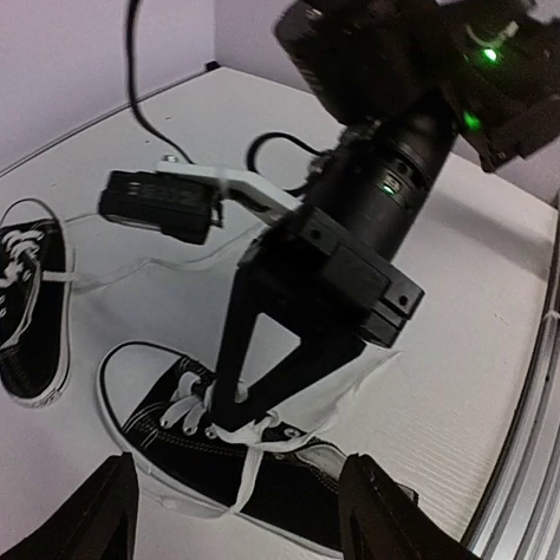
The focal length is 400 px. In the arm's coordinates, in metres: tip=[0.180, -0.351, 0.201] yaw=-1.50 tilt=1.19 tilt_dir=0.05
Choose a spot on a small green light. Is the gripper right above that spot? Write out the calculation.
Small green light: at (473, 123)
Where the gripper would land: (232, 537)
Gap right in the picture ≈ 0.118 m
Gap up in the picture ≈ 0.150 m
Picture right, in the arm's axes = (cos(yaw), sin(yaw)) = (cos(-1.50), sin(-1.50)) = (0.071, -0.997)
Picture up, in the arm's axes = (-sin(yaw), cos(yaw)) = (0.997, 0.071)
Move = gap right * picture right + gap up * picture up = 0.118 * (0.071, -0.997) + 0.150 * (0.997, 0.071) = (0.158, -0.107) m
Goal = tip + move = (0.180, -0.351) + (0.158, -0.107) = (0.338, -0.458) m
Length of the move = sqrt(0.158^2 + (-0.107)^2) = 0.191 m
Lined up (within 0.02 m)? 0.191 >= 0.02, so no
